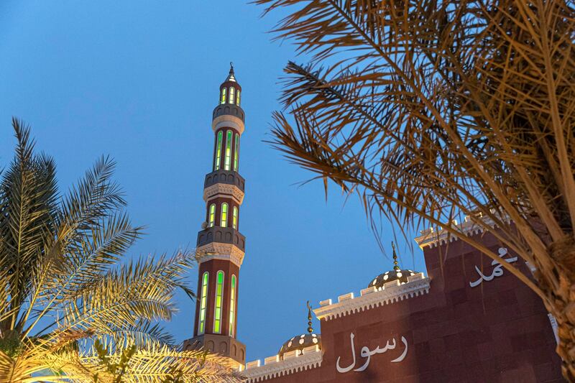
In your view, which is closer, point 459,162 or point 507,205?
point 507,205

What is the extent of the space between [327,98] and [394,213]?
0.97 m

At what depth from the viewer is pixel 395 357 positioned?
12.4 metres

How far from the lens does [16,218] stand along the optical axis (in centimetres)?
714

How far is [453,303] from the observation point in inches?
480

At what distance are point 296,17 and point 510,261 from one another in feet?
31.8

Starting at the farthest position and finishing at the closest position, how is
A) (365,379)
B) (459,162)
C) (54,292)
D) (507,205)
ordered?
(365,379), (54,292), (459,162), (507,205)

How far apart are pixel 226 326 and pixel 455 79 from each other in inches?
613

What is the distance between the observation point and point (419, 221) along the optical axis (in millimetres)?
4293

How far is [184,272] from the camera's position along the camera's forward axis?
25.3 ft

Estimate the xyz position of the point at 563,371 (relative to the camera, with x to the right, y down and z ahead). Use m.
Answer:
(1.51, 0.98, 3.15)

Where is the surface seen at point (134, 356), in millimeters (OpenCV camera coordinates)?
(-1900, 2048, 7191)

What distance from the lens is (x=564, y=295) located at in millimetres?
3096

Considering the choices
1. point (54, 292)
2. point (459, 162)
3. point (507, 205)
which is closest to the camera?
point (507, 205)

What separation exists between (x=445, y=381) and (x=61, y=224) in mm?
8122

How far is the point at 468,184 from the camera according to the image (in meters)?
4.05

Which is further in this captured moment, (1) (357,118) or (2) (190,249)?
(2) (190,249)

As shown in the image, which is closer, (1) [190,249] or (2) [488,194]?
(2) [488,194]

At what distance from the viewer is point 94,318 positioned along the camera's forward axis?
696 centimetres

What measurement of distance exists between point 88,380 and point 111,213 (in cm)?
212

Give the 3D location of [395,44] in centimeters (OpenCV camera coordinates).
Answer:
(65, -89, 349)

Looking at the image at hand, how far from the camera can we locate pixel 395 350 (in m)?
12.4

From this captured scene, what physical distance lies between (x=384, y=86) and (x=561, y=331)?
7.31 feet
